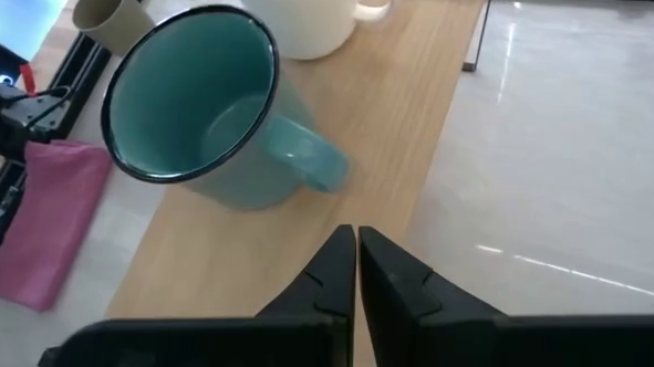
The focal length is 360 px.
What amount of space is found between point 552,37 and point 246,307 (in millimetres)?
435

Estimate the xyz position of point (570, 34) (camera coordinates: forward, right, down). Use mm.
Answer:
(402, 278, -170)

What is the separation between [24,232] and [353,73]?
0.52 metres

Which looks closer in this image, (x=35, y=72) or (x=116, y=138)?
(x=116, y=138)

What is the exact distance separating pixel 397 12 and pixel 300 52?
8.7 cm

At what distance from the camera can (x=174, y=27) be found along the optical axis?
201 mm

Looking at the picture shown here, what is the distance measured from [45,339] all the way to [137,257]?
12.11 inches

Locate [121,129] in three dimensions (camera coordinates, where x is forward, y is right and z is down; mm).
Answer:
(199, -114, -30)

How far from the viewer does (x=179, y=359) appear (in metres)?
0.04

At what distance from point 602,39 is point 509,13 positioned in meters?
0.10

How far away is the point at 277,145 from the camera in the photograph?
6.86 inches

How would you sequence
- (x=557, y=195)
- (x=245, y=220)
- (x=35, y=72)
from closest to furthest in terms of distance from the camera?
(x=245, y=220)
(x=557, y=195)
(x=35, y=72)

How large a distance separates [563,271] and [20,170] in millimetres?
731

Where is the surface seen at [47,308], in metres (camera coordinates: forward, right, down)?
(0.469, -0.364, 0.163)

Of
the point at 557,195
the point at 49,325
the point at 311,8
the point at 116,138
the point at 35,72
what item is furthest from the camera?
the point at 35,72

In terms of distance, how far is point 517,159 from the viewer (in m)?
0.38

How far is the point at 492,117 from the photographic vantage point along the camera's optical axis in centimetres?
39.6

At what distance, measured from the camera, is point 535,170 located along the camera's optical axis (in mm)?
367

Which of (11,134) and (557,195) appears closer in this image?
(557,195)

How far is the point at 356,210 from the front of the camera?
0.25 m

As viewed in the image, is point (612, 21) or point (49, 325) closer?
point (612, 21)

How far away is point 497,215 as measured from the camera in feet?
1.19

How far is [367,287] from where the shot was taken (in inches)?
3.65
